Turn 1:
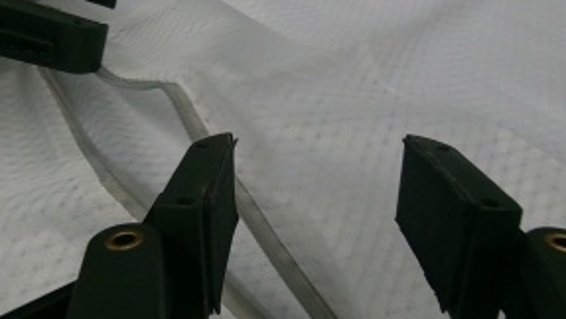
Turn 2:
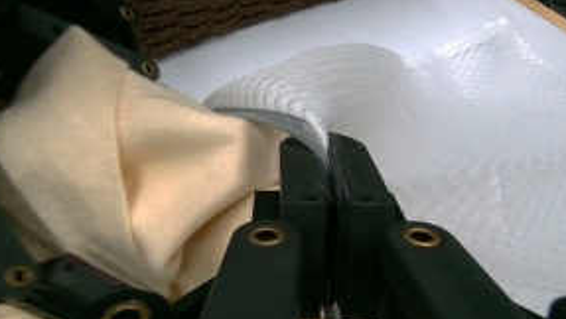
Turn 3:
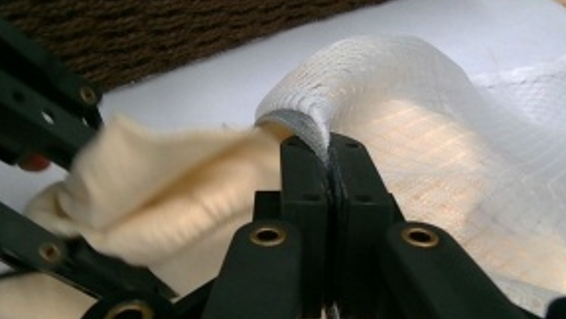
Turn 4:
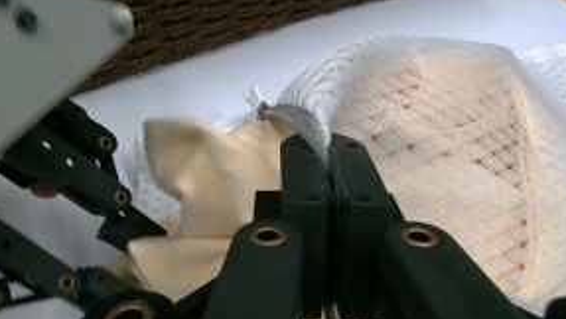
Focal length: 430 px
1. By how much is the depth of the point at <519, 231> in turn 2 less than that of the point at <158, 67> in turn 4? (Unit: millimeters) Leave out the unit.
62
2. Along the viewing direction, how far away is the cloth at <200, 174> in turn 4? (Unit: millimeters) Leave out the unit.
167
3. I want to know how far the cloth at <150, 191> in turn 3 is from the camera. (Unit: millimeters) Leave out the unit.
133
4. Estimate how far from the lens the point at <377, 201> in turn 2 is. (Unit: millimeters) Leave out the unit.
79
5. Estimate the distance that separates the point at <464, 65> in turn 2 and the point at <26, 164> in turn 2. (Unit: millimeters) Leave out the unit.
286
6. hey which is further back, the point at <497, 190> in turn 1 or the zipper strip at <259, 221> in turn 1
zipper strip at <259, 221> in turn 1
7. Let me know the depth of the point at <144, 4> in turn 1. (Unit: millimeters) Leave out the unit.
278
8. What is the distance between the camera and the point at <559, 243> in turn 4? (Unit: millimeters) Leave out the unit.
206
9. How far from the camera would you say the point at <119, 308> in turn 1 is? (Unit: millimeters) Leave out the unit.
56
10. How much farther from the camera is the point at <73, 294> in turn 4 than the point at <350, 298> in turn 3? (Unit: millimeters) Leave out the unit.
65
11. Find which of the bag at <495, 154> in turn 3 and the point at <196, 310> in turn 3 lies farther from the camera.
bag at <495, 154> in turn 3
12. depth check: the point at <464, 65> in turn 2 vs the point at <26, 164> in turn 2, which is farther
point at <464, 65> in turn 2
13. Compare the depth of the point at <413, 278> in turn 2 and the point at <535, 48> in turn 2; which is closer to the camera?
point at <413, 278> in turn 2
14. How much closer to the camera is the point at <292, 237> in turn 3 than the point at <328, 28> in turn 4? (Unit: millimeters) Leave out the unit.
254
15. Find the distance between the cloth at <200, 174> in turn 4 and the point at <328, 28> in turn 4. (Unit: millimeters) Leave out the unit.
203
